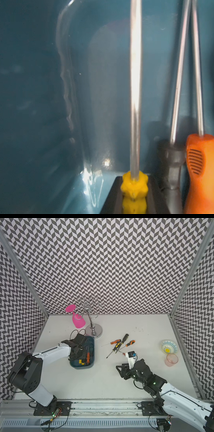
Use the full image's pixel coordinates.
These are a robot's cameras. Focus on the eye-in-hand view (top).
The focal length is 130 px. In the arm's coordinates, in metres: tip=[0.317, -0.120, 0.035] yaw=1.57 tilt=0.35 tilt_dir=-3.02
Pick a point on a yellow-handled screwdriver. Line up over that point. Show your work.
Yellow-handled screwdriver: pixel (135, 190)
Where the gripper would land: (127, 178)
Gap right in the picture ≈ 0.005 m
Gap up in the picture ≈ 0.008 m (as if seen from straight overhead; perspective puts the point's pixel below the landing spot)
Picture right, in the arm's axes = (cos(yaw), sin(yaw)) = (cos(1.57), sin(1.57)) = (0.001, 1.000)
Picture up, in the arm's axes = (-sin(yaw), cos(yaw)) = (-1.000, 0.001)
Move = gap right * picture right + gap up * picture up = 0.005 * (0.001, 1.000) + 0.008 * (-1.000, 0.001) = (-0.008, 0.005) m
Goal = tip + move = (0.317, -0.120) + (-0.008, 0.005) = (0.309, -0.115) m
Length of the move = sqrt((-0.008)^2 + 0.005^2) = 0.009 m
Lined up before the move (within 0.02 m)? 0.009 < 0.02, so yes
